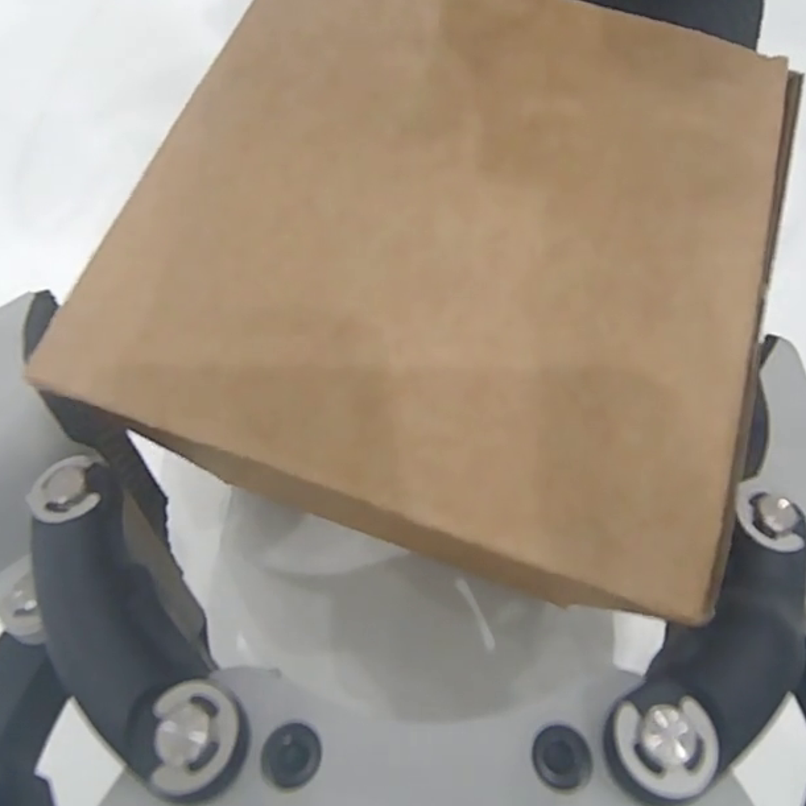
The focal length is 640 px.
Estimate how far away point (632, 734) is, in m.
0.057
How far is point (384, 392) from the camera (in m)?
0.071
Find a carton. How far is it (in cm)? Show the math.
Position in the image: (449, 265)
Endpoints: (144, 173), (754, 356)
Apparent size = √((754 − 144)² + (356 − 173)²) = 637 px
Physical size ≈ 8.3 cm
Depth = focal length × physical size ÷ apparent size = 640 × 8.3 ÷ 637 = 8.3 cm
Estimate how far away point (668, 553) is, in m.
0.067
